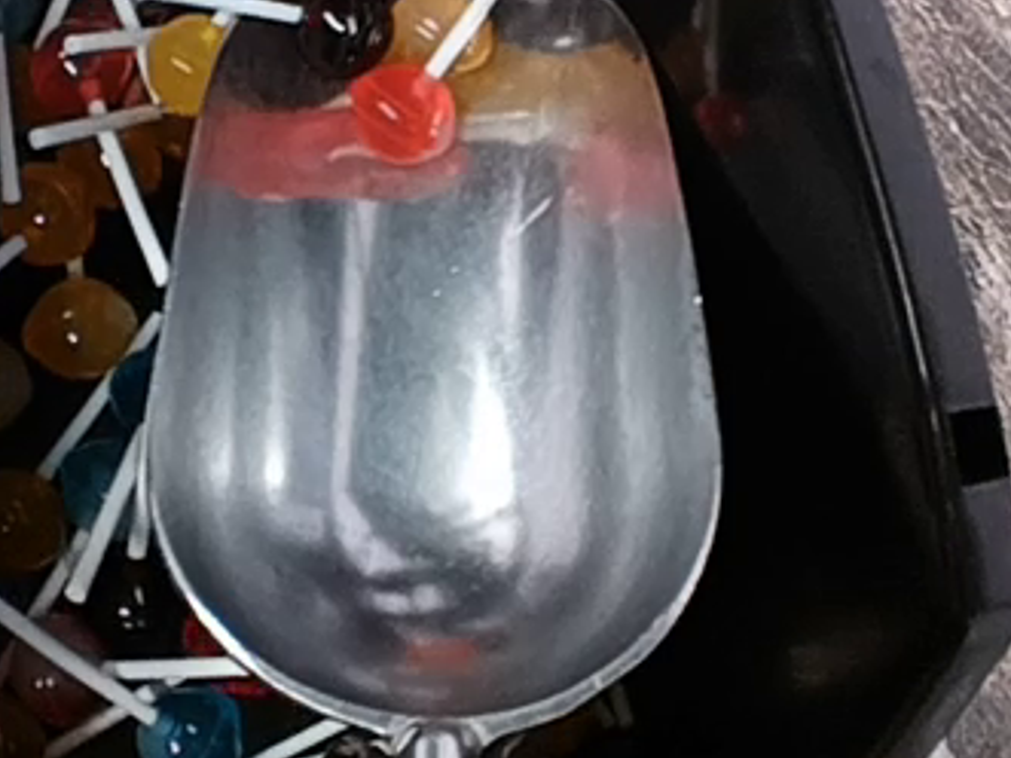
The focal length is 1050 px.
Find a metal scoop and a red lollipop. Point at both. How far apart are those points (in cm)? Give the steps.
Metal scoop: at (432, 371), depth ≈ 11.0 cm
Red lollipop: at (398, 114), depth ≈ 12.8 cm
Offset across the image ≈ 3.0 cm
Depth offset = 12.8 − 11.0 = 1.8 cm
Straight-line distance = √(offset across the image² + depth offset²) = √(3.0² + 1.8²) = 3.5 cm
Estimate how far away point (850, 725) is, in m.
0.094
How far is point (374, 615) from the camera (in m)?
0.095
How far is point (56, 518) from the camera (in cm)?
12.3
